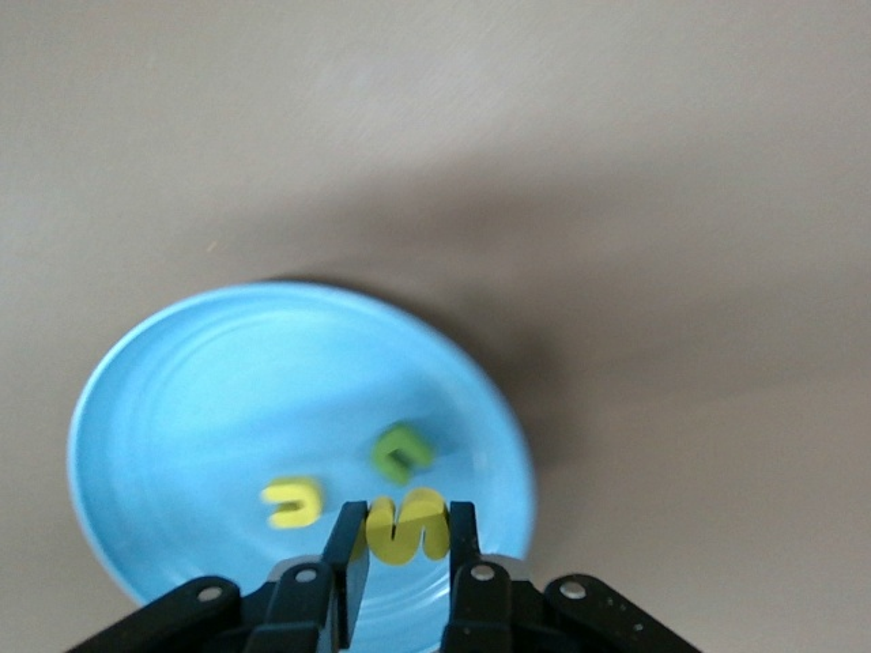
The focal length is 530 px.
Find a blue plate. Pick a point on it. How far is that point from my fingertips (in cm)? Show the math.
Where the fingertips would meet: at (406, 531), depth ≈ 16.4 cm
Blue plate: at (242, 387), depth ≈ 22.8 cm
Ahead = object depth - fingertip depth = 22.8 - 16.4 = 6.4 cm
Right of the fingertips ≈ -7.5 cm
Down from the fingertips ≈ -3.9 cm
Distance = √(ahead² + right² + down²) = √(6.4² + (-7.5)² + (-3.9)²) = 10.6 cm
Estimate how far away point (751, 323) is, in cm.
21.6
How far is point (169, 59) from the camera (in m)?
0.190
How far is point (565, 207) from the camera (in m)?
0.203
